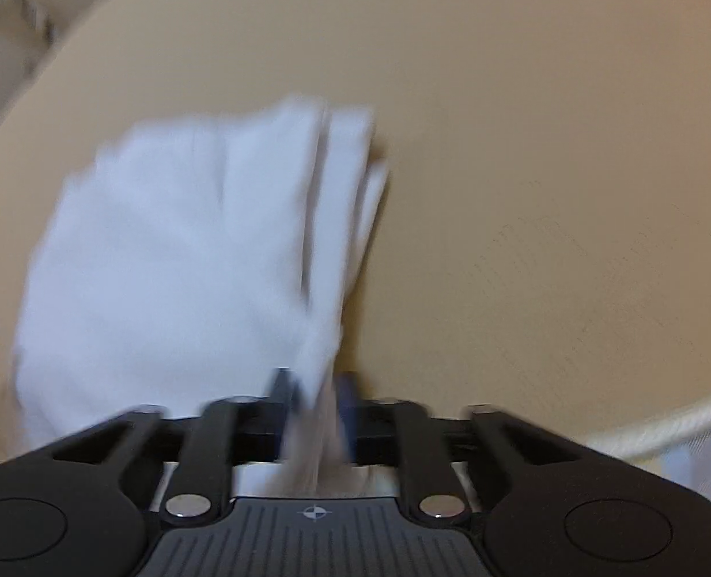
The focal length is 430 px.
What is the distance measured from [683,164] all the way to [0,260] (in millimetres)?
685

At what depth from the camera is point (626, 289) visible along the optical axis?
0.652ft

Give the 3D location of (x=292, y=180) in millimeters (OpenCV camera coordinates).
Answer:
(-32, -56, 218)

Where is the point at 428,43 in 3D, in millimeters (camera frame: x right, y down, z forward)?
(71, -223, 348)

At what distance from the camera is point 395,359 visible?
0.714 ft

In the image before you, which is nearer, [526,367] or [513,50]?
[526,367]

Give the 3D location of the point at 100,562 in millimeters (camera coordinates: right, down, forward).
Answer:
(-32, 36, 40)

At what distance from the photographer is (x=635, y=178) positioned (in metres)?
0.227

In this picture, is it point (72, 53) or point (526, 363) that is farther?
point (72, 53)

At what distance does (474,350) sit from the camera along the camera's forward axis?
20.8 centimetres

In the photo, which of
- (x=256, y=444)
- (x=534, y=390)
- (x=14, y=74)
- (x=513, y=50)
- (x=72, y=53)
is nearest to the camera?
(x=256, y=444)

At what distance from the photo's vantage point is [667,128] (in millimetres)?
236

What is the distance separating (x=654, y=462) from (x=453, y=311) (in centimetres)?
13.2

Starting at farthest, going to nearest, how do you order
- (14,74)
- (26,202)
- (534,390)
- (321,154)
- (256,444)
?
(14,74), (26,202), (321,154), (534,390), (256,444)

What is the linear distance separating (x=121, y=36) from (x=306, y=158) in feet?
2.634

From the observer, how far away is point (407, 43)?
0.355 metres

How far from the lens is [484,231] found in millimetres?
240

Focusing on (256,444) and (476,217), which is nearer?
(256,444)

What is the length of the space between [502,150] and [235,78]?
0.299m

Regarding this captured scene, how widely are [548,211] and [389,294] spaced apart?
10.7 cm

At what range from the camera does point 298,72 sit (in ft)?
1.243

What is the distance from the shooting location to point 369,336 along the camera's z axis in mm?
228

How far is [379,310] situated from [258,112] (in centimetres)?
23.7
